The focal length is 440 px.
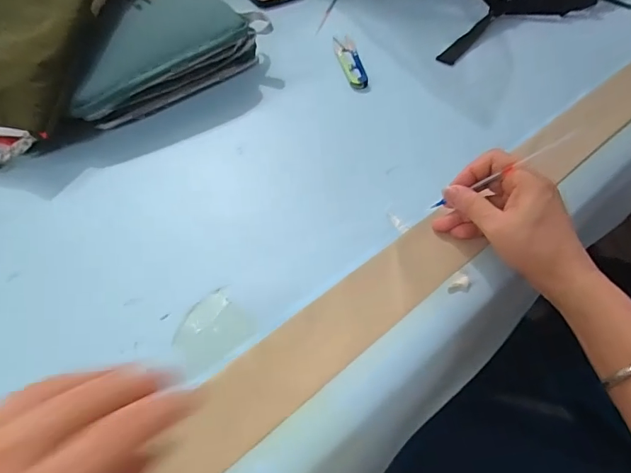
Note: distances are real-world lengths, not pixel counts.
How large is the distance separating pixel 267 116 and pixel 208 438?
13.31 inches

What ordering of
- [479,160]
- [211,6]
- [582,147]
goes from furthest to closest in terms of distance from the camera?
1. [211,6]
2. [582,147]
3. [479,160]

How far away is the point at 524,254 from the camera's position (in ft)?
1.101

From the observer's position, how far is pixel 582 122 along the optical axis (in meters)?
0.493

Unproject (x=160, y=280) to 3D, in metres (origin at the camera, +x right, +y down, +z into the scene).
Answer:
(-0.130, 0.037, 0.372)

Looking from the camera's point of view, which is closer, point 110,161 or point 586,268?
point 586,268

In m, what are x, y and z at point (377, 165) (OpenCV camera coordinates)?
(0.064, -0.073, 0.457)

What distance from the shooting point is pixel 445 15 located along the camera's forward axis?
614 mm

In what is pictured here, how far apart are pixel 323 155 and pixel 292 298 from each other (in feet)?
0.558

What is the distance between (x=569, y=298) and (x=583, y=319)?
0.017 metres

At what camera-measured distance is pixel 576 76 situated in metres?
0.549

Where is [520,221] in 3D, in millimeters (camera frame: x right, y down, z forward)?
(157, -12, 339)

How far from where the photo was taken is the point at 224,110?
19.68 inches

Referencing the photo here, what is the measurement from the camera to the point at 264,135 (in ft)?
1.557

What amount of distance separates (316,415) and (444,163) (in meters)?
0.285

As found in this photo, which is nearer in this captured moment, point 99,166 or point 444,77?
point 99,166

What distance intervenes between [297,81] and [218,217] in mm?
219

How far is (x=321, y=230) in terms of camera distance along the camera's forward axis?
40.3cm

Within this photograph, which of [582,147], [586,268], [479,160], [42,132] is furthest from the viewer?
[582,147]

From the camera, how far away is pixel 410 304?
0.357 metres

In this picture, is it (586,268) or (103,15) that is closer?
(586,268)

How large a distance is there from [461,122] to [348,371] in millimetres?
321

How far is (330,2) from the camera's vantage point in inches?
25.05
